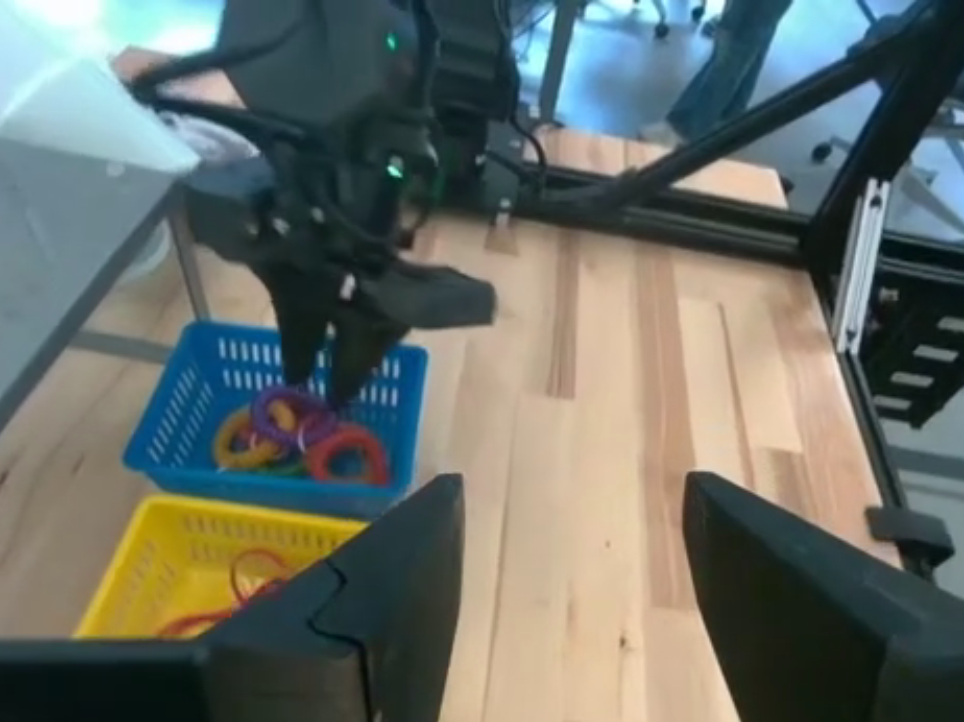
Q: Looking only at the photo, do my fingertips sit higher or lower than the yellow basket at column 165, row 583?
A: higher
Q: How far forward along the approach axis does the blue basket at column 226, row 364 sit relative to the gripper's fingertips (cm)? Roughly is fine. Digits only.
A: 33
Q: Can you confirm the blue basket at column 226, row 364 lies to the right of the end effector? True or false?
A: false
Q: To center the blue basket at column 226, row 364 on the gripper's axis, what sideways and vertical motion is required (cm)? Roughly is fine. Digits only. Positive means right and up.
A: [-21, -9]
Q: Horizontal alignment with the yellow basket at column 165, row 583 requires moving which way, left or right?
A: left
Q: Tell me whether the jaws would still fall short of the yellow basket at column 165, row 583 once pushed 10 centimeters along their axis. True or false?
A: true
